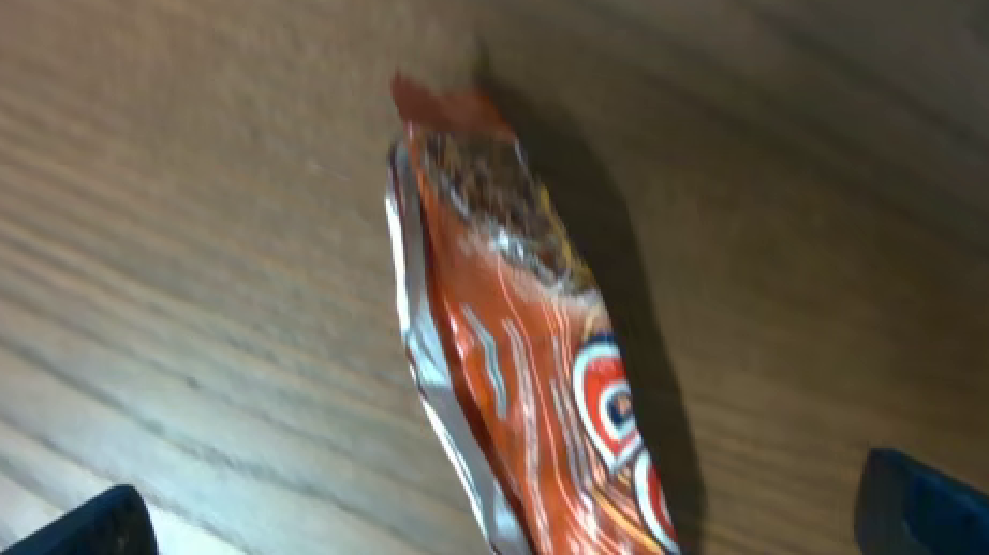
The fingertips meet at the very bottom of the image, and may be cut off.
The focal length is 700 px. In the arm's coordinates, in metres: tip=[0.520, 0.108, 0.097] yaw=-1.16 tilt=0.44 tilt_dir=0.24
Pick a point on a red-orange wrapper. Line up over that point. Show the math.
Red-orange wrapper: pixel (515, 361)
Where the gripper would land: (457, 409)
Gap right in the image ~ 0.014 m
Gap up in the image ~ 0.014 m
Image right, in the arm's axes = (cos(yaw), sin(yaw)) = (cos(-1.16), sin(-1.16)) = (0.399, -0.917)
Image up, in the arm's axes = (-sin(yaw), cos(yaw)) = (0.917, 0.399)
Move = gap right * image right + gap up * image up = 0.014 * (0.399, -0.917) + 0.014 * (0.917, 0.399) = (0.018, -0.007) m
New position = tip + move = (0.520, 0.108) + (0.018, -0.007) = (0.538, 0.101) m
Length of the move = sqrt(0.018**2 + (-0.007)**2) = 0.019 m
Lined up already (within 0.02 m)? 0.019 < 0.02, so yes
